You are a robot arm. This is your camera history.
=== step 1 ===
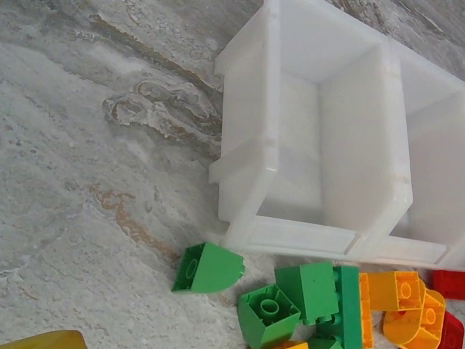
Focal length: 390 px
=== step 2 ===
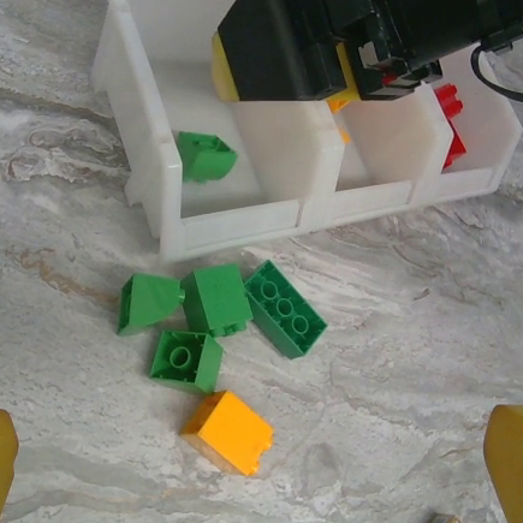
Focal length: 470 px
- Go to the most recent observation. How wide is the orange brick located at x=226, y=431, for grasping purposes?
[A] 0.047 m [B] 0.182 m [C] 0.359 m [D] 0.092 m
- [A]
